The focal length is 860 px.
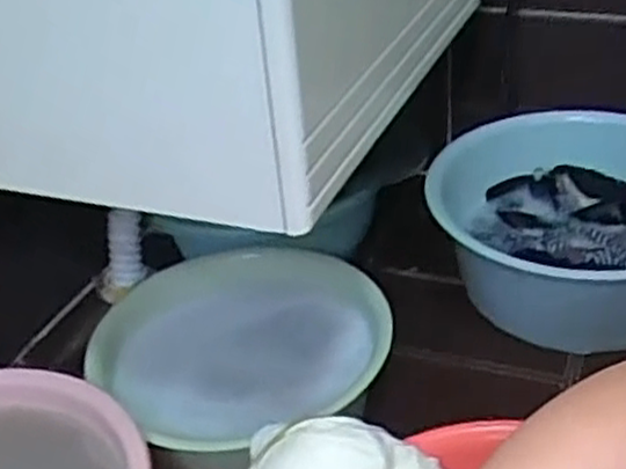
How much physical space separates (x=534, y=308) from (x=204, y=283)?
376mm

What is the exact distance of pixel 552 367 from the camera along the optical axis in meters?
1.00

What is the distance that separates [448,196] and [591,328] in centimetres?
25.1

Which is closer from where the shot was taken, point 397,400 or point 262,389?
point 262,389

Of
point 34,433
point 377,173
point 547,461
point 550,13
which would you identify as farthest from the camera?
point 550,13

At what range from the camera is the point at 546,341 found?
3.293ft

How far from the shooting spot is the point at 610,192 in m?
1.16

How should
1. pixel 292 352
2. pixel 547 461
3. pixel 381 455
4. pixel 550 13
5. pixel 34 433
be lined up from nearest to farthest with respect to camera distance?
pixel 547 461 → pixel 381 455 → pixel 34 433 → pixel 292 352 → pixel 550 13

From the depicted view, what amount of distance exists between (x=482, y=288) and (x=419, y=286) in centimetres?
11.8

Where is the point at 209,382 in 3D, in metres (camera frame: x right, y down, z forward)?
(-0.105, 0.152, 0.886)

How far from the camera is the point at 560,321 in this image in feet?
3.15

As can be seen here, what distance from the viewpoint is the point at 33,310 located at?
1114 millimetres

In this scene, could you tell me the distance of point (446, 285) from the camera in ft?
3.65

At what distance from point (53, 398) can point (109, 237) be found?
242 millimetres

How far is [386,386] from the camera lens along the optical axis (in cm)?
102.0

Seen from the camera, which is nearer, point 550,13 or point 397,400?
point 397,400

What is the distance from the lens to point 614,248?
3.427 feet

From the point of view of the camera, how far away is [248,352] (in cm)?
93.3

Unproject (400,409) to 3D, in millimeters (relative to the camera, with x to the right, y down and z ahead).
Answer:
(105, 211, 1027)

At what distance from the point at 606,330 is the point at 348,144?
0.48 m

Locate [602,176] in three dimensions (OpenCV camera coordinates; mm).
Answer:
(405, -81, 1174)

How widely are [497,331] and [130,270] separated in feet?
1.49

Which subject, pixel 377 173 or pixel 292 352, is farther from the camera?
pixel 377 173
